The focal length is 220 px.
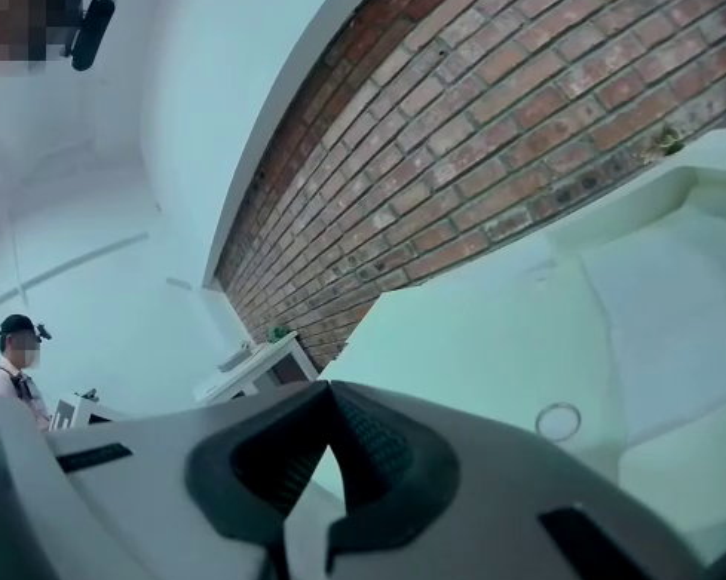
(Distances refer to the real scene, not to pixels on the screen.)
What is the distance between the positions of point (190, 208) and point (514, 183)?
5.046ft

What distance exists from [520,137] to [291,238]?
2.674 ft

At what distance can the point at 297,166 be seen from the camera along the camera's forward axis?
69.0 centimetres

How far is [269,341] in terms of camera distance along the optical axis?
3.893 ft

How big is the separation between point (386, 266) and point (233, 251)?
1.052m

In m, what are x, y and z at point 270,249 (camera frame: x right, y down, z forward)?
(-0.437, -0.189, 0.995)

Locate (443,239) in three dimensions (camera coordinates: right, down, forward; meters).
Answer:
(0.205, -0.125, 0.551)

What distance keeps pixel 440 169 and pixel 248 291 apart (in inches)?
51.80

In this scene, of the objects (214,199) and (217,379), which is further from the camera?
(217,379)

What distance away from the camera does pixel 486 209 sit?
1.521 ft

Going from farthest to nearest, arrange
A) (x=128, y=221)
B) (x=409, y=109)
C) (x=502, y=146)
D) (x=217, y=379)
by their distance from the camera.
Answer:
(x=128, y=221) > (x=217, y=379) > (x=409, y=109) > (x=502, y=146)

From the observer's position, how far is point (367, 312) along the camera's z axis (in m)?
0.813

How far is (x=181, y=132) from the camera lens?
2.598ft

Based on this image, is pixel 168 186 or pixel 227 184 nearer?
pixel 227 184

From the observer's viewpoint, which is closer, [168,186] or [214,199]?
[214,199]

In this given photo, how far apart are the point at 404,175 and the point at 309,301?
0.678 meters

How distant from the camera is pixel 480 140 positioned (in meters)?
0.400

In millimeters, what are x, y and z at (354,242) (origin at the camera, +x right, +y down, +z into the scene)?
(-27, -153, 709)

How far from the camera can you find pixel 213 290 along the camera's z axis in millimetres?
1669

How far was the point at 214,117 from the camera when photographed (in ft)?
1.987

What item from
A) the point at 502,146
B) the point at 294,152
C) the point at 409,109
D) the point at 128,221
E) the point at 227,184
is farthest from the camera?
the point at 128,221

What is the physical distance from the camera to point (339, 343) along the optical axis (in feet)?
3.273

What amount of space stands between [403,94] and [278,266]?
0.860 metres
